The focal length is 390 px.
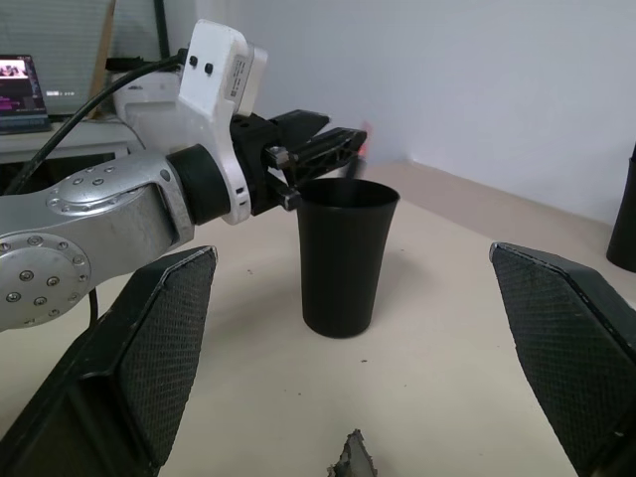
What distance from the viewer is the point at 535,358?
0.081m

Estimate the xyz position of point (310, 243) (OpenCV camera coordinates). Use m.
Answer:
(-0.002, 0.004, 0.268)

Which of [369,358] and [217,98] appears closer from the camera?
[217,98]

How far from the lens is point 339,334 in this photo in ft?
1.028

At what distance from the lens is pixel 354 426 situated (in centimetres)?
24.0

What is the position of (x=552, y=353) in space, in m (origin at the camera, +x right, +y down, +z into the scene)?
(0.046, 0.022, 0.075)

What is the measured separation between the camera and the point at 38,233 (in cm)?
17.6

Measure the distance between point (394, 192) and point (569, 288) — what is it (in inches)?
8.70

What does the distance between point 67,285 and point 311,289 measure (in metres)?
0.162

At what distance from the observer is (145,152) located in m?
0.222

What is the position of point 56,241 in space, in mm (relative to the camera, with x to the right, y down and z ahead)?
(-119, 2, 181)

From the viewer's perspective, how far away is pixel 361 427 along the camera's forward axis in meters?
0.239

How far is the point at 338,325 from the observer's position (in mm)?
308

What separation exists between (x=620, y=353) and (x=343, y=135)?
0.750ft

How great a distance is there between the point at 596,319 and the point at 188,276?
0.248 ft

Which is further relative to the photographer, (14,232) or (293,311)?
(293,311)

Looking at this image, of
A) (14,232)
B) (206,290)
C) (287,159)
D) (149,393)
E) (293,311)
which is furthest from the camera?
(293,311)

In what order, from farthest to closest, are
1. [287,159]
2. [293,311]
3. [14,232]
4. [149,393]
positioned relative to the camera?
[293,311] → [287,159] → [14,232] → [149,393]

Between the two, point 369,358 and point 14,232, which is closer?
point 14,232

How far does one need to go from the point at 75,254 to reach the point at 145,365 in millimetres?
153

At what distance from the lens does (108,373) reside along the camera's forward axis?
5.5 centimetres

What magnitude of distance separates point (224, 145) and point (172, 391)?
0.534 ft

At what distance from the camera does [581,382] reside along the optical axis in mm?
66
